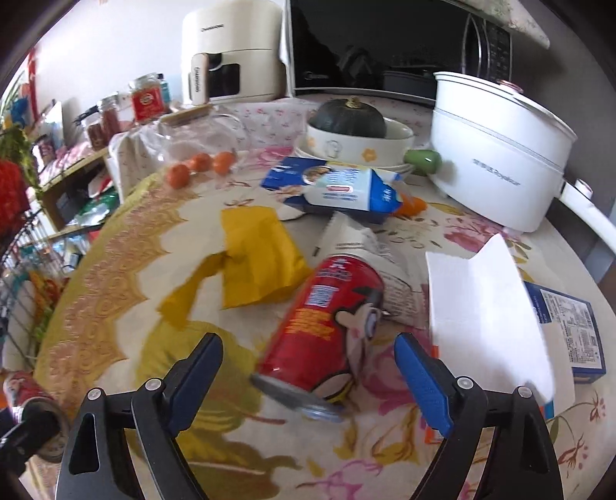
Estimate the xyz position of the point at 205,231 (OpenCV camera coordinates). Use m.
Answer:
(-0.113, -0.043, 0.239)

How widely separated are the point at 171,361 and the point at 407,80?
1.687 feet

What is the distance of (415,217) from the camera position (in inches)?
9.78

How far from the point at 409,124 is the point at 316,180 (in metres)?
0.34

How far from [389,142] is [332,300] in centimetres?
21.9

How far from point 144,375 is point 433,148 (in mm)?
407

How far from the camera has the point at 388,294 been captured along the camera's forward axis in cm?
15.4

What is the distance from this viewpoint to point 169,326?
0.514 feet

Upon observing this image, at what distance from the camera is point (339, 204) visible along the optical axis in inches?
7.52

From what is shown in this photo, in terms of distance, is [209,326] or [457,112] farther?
[457,112]

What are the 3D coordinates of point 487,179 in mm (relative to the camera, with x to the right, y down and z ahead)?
(208, -107, 204)

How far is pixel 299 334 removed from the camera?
4.06 inches

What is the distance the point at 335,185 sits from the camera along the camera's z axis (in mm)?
187

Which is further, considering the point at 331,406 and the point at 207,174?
the point at 207,174

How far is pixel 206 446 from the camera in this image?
0.10 meters

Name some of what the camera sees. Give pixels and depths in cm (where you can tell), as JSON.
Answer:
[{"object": "folded paper", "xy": [485, 303]}, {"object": "snack wrapper", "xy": [258, 257], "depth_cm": 16.5}, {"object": "electric pot", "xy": [496, 162], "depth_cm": 18.3}]

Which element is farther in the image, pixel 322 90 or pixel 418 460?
pixel 322 90

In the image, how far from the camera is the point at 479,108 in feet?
0.54
